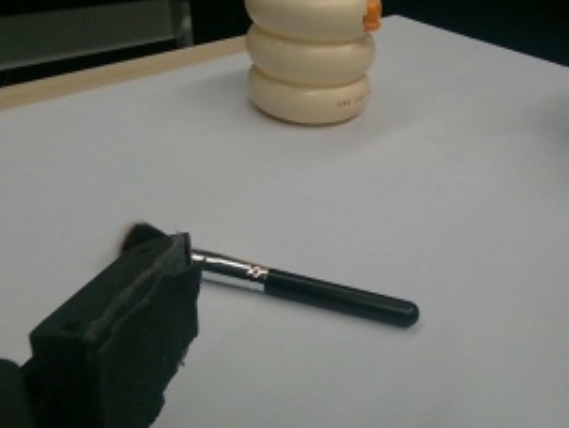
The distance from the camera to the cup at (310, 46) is 0.339 m.
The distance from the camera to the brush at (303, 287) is 0.224 m.
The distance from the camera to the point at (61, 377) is 0.065 m.
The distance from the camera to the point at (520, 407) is 0.184 m.
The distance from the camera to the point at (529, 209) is 0.299 m.
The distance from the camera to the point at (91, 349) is 0.063 m.
